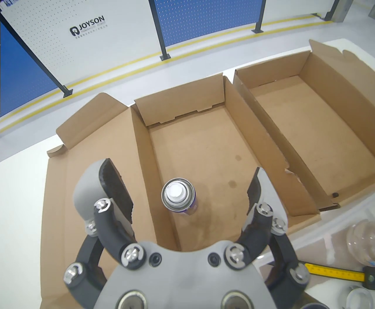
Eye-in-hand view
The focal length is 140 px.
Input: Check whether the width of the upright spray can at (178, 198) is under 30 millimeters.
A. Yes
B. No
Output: B.
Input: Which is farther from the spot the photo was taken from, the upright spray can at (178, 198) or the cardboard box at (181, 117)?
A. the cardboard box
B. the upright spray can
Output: A.
